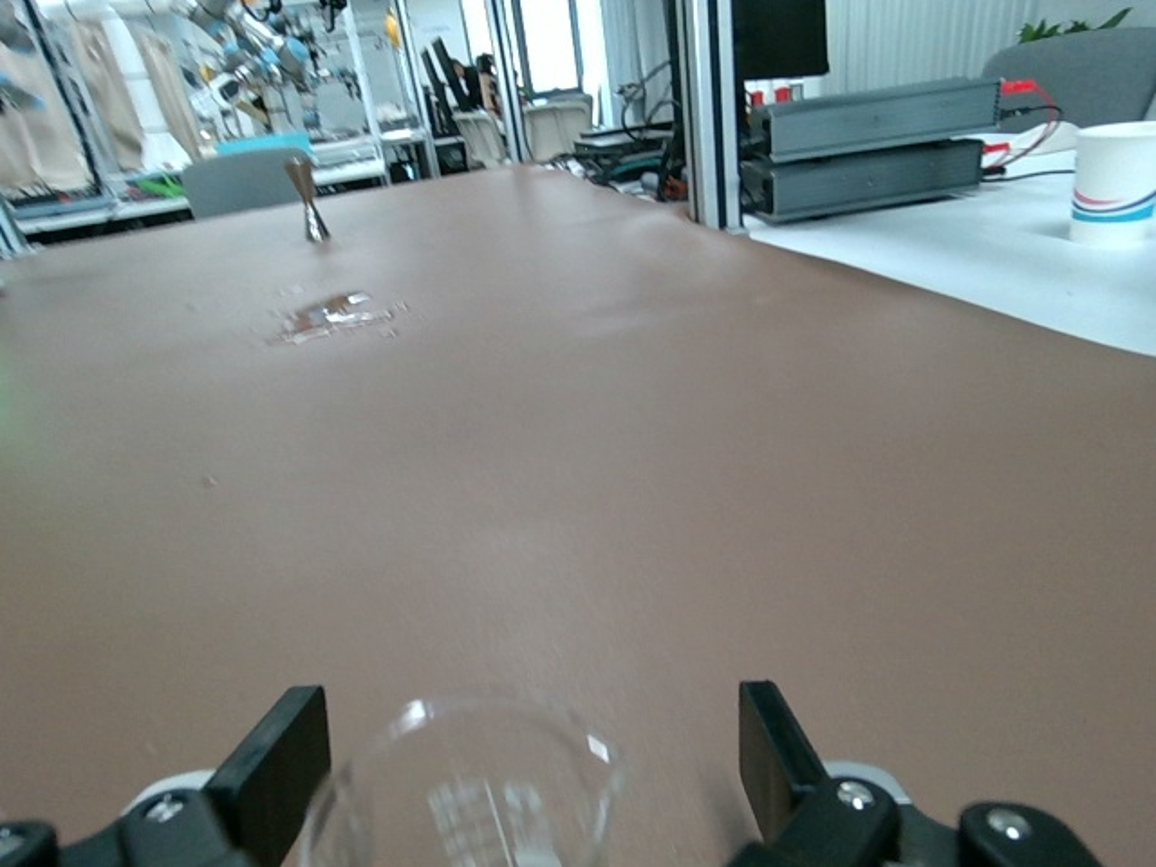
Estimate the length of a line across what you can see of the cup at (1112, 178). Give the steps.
Physical size ≈ 9.2 cm
Opposite edges: (1112, 125), (1112, 246)
Apparent size = 246 − 125 = 121 px
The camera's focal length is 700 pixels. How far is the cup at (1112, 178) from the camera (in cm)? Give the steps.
Distance from the camera = focal length × physical size / apparent size = 700 × 9.2 / 121 = 53.2 cm
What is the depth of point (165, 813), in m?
0.101
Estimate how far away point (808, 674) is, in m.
0.205
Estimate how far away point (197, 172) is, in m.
2.429
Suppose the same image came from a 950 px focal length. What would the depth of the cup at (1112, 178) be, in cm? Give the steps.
Distance from the camera = focal length × physical size / apparent size = 950 × 9.2 / 121 = 72.2 cm
